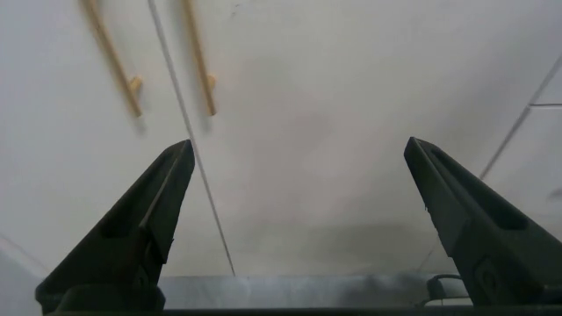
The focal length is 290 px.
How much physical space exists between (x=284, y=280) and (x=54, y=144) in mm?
613

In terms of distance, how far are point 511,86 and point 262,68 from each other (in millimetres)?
277

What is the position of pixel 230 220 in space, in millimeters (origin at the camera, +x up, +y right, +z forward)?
(-105, -88, 504)

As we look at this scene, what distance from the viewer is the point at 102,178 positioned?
1.390ft

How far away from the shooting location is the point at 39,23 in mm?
264

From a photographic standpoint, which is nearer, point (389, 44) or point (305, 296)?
point (389, 44)

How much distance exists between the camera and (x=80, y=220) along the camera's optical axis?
502 mm

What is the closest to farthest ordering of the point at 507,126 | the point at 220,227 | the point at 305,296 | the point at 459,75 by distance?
the point at 459,75 → the point at 507,126 → the point at 220,227 → the point at 305,296

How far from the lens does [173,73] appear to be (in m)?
0.303

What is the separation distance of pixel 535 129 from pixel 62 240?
801mm

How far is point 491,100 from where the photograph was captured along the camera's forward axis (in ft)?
1.068

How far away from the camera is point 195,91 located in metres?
0.319

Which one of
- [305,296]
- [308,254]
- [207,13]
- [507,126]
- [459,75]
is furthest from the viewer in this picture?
[305,296]

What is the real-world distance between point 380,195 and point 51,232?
60.1 centimetres

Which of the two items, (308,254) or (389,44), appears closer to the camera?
(389,44)

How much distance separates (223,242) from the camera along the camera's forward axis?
0.561 metres

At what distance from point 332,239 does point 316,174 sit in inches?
7.62

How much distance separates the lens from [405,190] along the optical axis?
44.2 centimetres

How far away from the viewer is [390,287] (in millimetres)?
732

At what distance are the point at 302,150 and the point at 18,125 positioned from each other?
360 mm

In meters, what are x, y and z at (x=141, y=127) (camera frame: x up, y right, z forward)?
(0.043, -0.173, 0.355)

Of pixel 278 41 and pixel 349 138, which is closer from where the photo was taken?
pixel 278 41

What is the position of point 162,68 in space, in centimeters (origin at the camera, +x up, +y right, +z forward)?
(9.8, -12.4, 29.9)
